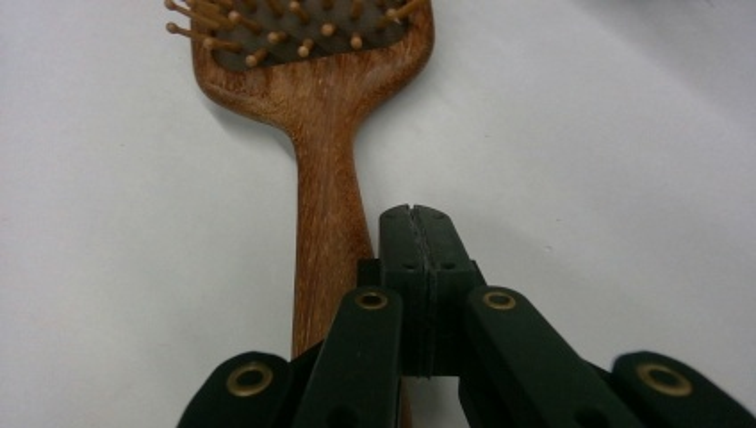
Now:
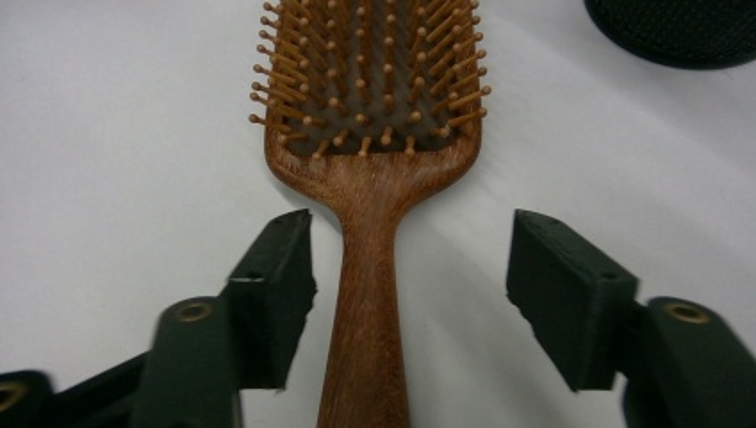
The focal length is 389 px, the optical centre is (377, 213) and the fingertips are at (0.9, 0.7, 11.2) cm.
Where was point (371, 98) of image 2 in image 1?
out of view
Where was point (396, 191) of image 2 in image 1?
[348, 95]
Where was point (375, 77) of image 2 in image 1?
out of view
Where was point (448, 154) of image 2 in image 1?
[400, 49]
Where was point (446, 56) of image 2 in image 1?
out of view
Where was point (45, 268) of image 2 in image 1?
out of view
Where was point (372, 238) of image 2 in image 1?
[327, 147]
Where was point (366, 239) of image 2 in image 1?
[321, 150]
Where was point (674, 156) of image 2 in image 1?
[641, 86]
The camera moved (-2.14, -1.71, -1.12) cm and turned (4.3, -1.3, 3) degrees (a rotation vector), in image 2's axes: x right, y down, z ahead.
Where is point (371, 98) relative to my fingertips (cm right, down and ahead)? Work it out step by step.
In image 1: out of view, so can't triangulate
Depth ~ 14.3 cm
Right of the camera = (x - centre x) * depth / focal length = (371 - 377) * 14.3 / 389 = -0.2 cm
Down from the camera = (y - centre y) * depth / focal length = (98 - 213) * 14.3 / 389 = -4.2 cm
Offset = (right, down, depth) - fingertips = (-0.2, -4.2, 14.3) - (0.9, 0.7, 11.2) = (-1.1, -4.9, 3.1) cm
Would closing now pinch that exact spot? no
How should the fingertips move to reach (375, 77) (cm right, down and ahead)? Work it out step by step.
In image 1: out of view, so can't triangulate
Depth ~ 13.9 cm
Right of the camera = (x - centre x) * depth / focal length = (375 - 377) * 13.9 / 389 = -0.1 cm
Down from the camera = (y - centre y) * depth / focal length = (77 - 213) * 13.9 / 389 = -4.9 cm
Offset = (right, down, depth) - fingertips = (-0.1, -4.9, 13.9) - (0.9, 0.7, 11.2) = (-1.0, -5.6, 2.7) cm
Would closing now pinch that exact spot? no
